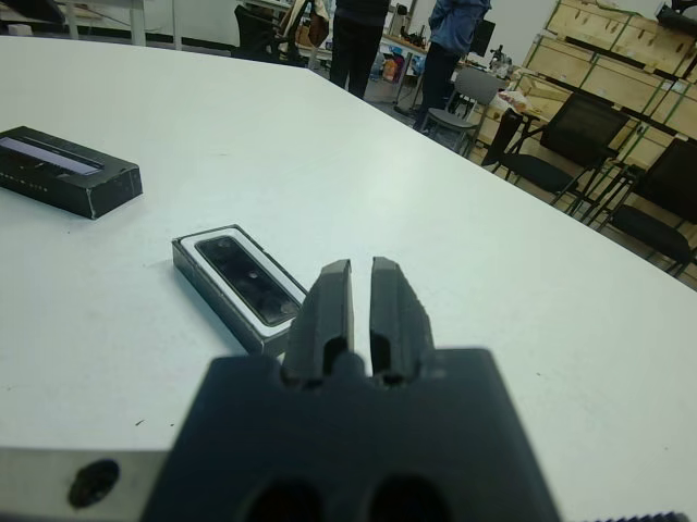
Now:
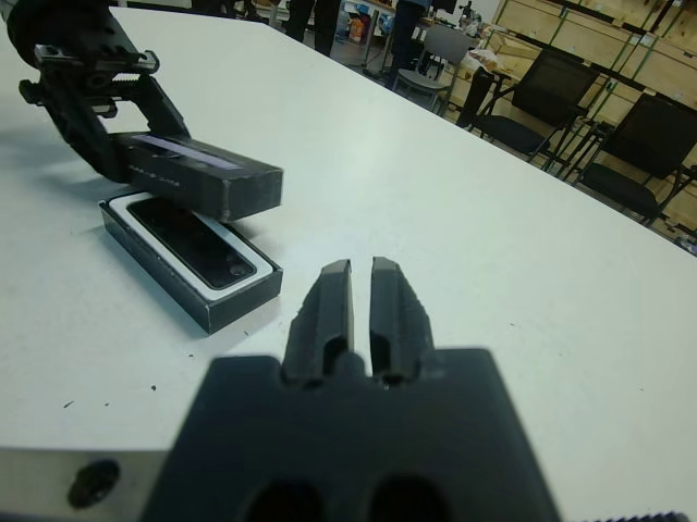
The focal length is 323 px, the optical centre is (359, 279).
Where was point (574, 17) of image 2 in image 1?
[605, 63]
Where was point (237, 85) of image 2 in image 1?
[285, 129]
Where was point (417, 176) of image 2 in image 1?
[447, 220]
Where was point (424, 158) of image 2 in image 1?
[454, 202]
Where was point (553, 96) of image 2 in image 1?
[582, 137]
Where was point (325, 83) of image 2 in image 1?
[362, 127]
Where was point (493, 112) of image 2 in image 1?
[521, 151]
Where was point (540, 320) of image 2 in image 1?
[566, 370]
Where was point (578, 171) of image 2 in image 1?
[608, 211]
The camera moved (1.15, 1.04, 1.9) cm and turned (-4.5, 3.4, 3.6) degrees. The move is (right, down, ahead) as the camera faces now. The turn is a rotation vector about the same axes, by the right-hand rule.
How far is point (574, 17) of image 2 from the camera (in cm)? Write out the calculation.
Same point in image 1: (605, 63)
Lens distortion: too large to triangulate
Estimated depth ≈ 227.0 cm
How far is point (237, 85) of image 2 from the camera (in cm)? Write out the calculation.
Same point in image 1: (285, 129)
Lens distortion: small
Corrected for the turn = (285, 129) rotated by (4.5, -3.4, -3.6) degrees = (250, 100)
Parallax in y = 100 - 85 = 15 px
Pixels from centre = 100 - 279 = -179 px
Depth = (focal length * move down - pixels from centre * move ahead) / parallax = (323 * 1.04 - (-179) * 1.9) / 15 = (335.92 - (-340.1)) / 15 = 676.02 / 15 = 45.1 cm
